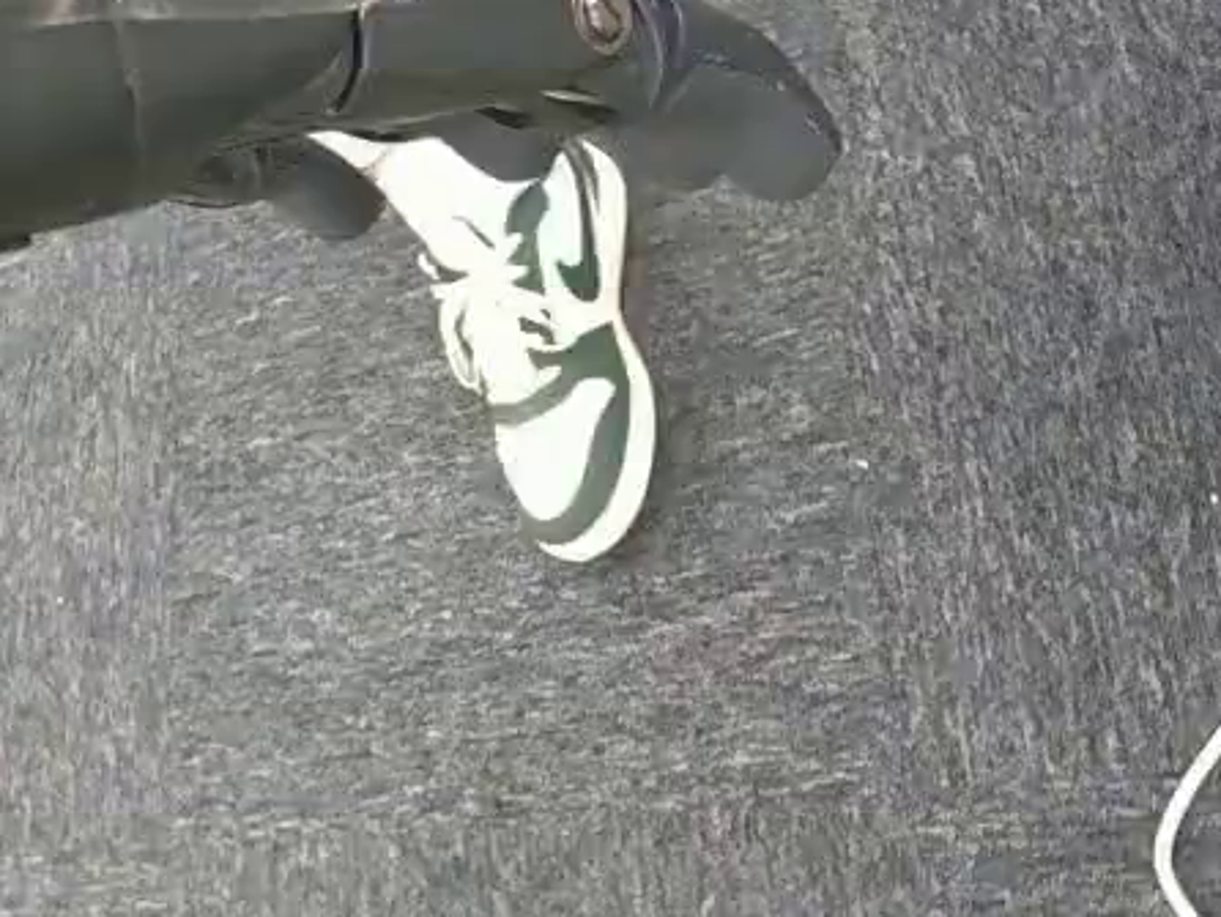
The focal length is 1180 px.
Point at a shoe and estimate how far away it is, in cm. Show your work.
Pixel: (527, 236)
Opposite edges: (447, 351), (625, 255)
Span in the image = sqrt((625 - 447)**2 + (351 - 255)**2) = 202 px
Physical span ~ 10.8 cm
Depth = focal length * physical span / span in the image = 1180 * 10.8 / 202 = 63.1 cm
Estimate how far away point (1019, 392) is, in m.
0.54
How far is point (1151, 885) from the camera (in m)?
0.48
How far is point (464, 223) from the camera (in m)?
0.60
